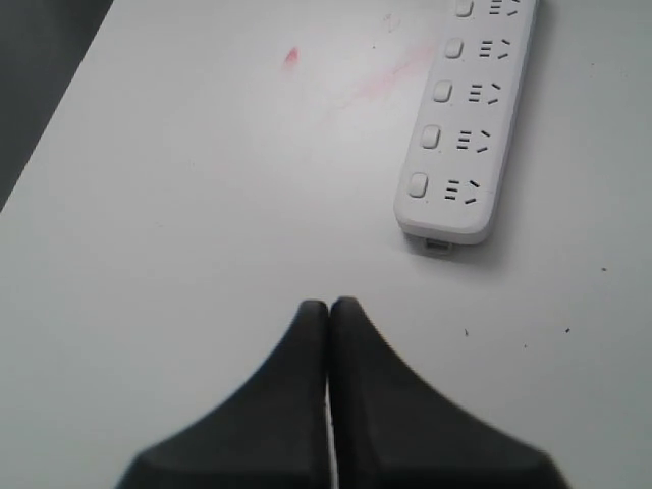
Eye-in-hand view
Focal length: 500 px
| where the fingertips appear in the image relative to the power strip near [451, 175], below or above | below |
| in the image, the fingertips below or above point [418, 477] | above |
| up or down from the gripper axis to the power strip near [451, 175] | down |
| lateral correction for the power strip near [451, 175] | right |
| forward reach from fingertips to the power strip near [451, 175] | 0.260 m |
